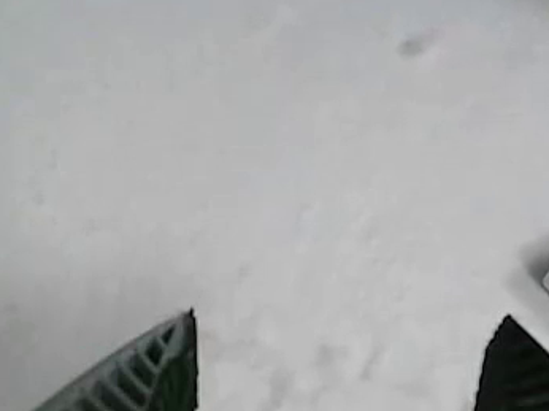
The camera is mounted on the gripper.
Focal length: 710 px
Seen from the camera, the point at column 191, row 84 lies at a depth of 0.330 m.
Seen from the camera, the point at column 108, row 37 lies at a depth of 0.342 m.
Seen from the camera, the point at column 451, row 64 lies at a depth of 0.371 m.
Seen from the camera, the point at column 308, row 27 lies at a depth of 0.372 m.
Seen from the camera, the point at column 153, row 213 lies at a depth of 0.280 m.
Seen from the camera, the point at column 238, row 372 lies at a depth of 0.244 m.
